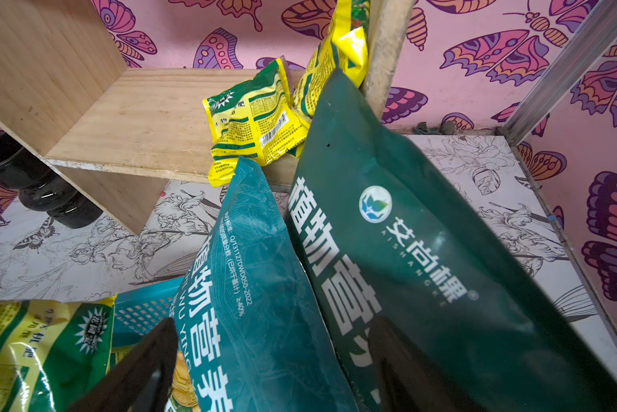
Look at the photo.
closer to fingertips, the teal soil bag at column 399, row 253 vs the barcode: The teal soil bag.
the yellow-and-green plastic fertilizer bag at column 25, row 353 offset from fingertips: Left by 7.3 inches, then down by 3.5 inches, then forward by 1.8 inches.
